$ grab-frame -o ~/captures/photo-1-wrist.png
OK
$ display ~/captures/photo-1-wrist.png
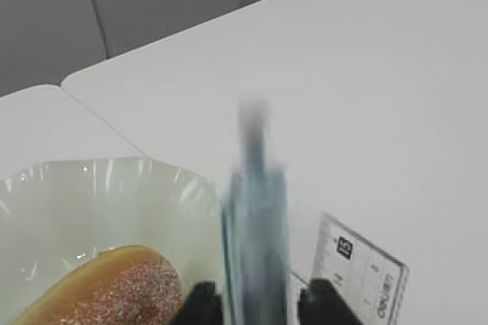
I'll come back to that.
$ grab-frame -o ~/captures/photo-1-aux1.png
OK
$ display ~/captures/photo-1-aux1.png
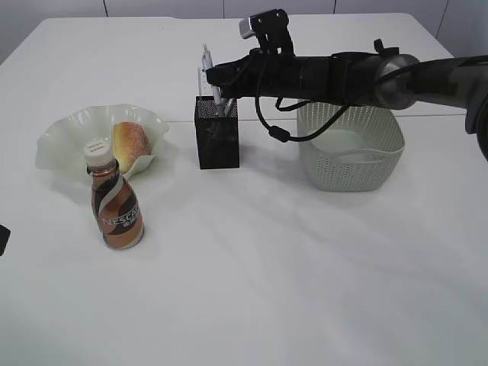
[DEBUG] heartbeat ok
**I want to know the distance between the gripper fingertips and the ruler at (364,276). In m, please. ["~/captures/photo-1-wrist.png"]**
0.04

